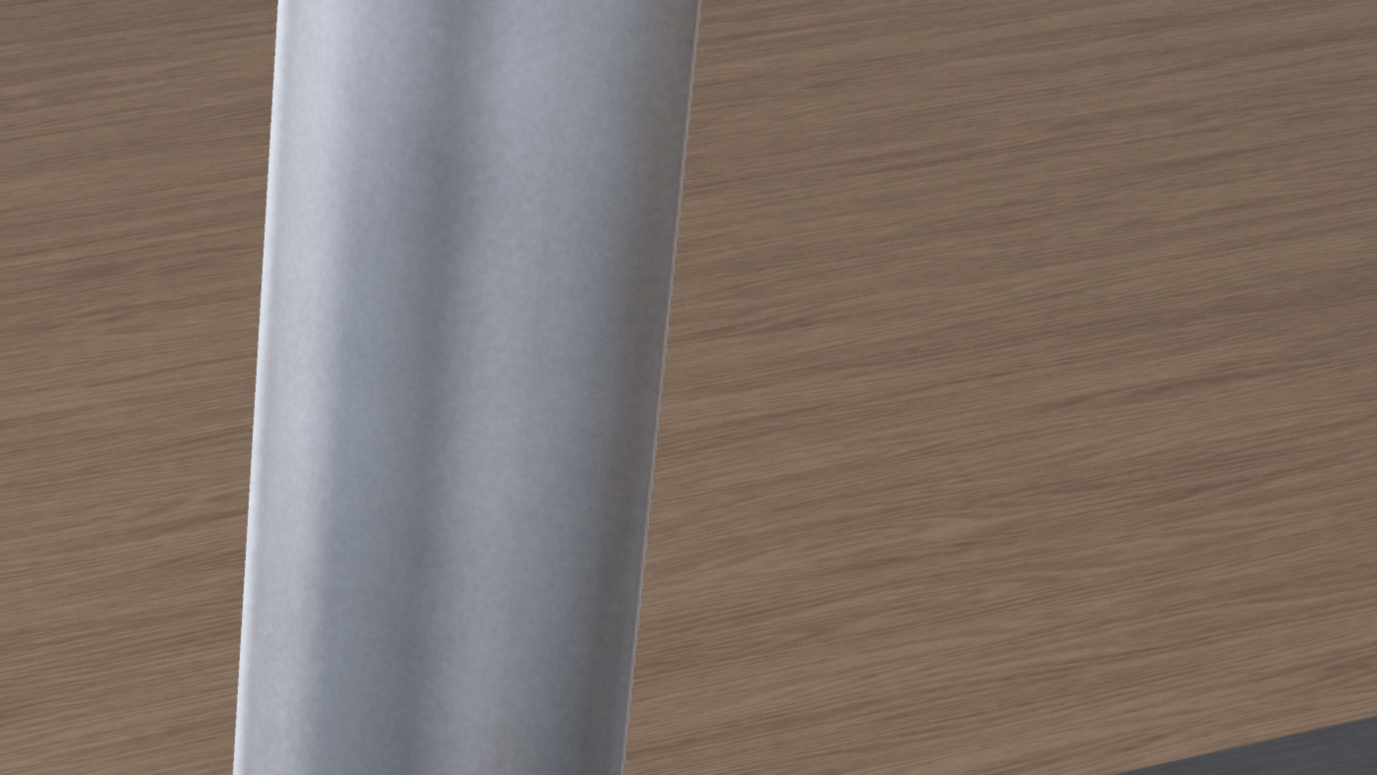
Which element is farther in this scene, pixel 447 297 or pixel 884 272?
pixel 884 272

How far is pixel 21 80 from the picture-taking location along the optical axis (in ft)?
10.751

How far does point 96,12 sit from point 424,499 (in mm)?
3177

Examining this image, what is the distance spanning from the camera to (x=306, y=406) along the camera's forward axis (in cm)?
36.6

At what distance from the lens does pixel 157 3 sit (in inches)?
136.54

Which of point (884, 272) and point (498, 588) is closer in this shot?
point (498, 588)

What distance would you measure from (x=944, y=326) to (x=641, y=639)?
0.555 m

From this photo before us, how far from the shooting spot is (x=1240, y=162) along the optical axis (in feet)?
9.824

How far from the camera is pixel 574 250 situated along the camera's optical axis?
14.02 inches

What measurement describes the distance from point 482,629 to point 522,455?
22 mm

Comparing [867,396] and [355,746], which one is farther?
[867,396]

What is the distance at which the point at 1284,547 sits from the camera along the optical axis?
235.8cm

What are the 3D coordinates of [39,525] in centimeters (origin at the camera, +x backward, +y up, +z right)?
(-244.4, -10.7, -50.2)

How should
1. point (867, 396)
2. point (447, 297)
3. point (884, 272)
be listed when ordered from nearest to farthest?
point (447, 297)
point (867, 396)
point (884, 272)

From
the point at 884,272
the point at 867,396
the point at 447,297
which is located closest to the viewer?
the point at 447,297

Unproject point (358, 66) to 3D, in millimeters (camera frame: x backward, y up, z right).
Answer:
(-349, 36, -36)

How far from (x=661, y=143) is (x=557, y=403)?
1.26 inches

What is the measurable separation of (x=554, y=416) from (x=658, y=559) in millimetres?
2012

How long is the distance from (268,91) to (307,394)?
9.527 feet

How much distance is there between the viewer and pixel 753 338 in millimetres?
2694

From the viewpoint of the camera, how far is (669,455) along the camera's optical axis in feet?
8.246

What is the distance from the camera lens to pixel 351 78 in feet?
1.150

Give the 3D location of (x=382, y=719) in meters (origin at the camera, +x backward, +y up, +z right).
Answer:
(-0.371, -0.039, -0.036)
